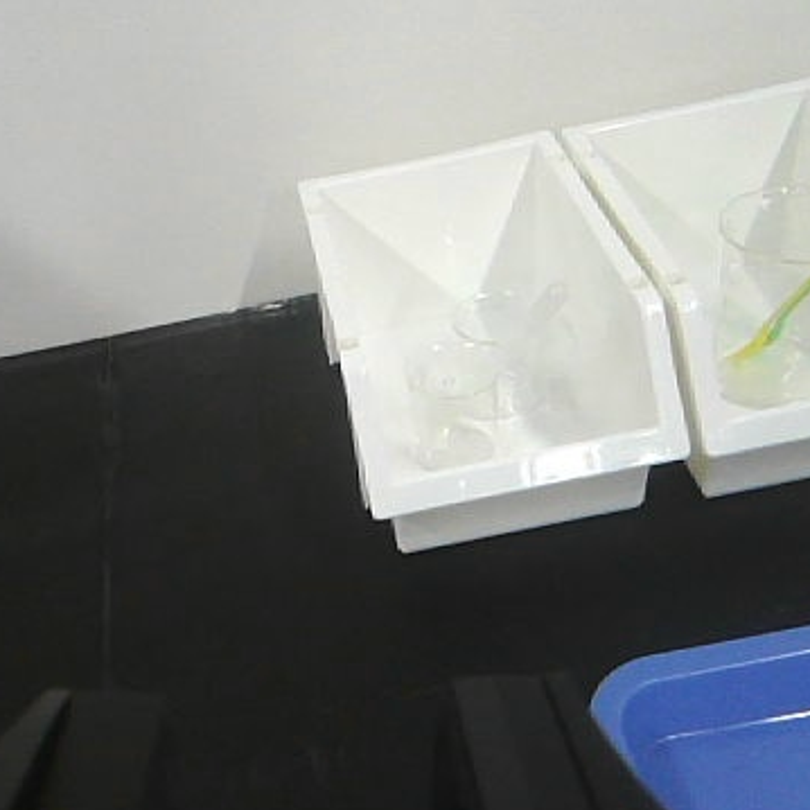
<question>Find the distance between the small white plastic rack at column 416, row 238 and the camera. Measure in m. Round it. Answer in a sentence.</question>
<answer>The distance between the lens and the small white plastic rack at column 416, row 238 is 0.68 m.</answer>
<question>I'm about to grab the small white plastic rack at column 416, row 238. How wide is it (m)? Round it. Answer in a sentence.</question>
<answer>Edge to edge, the small white plastic rack at column 416, row 238 spans 0.15 m.</answer>
